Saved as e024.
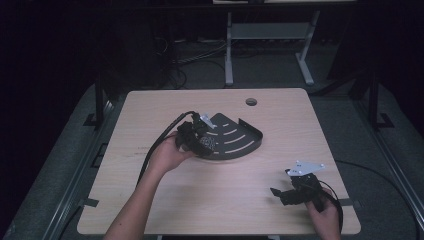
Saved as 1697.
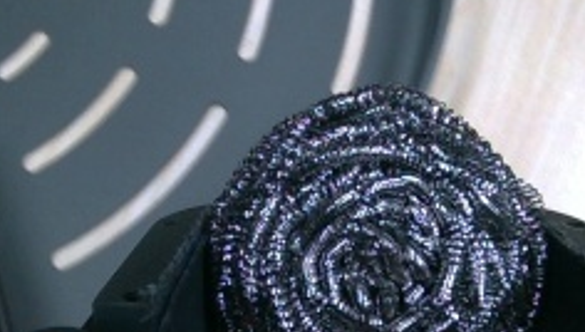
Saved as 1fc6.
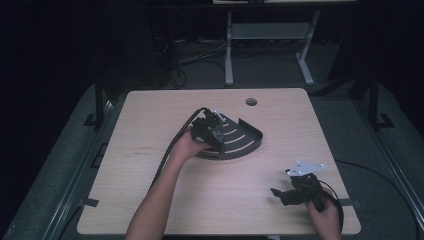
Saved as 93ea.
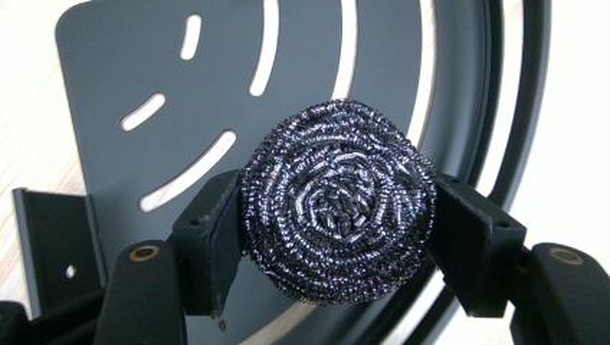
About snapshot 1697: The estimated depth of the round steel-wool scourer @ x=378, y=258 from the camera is 0.07 meters.
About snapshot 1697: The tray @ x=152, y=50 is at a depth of 0.22 meters.
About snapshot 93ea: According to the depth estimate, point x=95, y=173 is 0.15 meters from the camera.
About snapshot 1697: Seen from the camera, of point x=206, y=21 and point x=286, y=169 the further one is point x=206, y=21.
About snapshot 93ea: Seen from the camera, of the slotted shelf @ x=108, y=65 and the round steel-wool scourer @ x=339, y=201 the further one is the slotted shelf.
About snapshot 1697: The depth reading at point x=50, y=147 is 0.22 meters.
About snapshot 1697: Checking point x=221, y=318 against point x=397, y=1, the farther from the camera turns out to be point x=397, y=1.
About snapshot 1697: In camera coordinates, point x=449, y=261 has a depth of 0.07 meters.
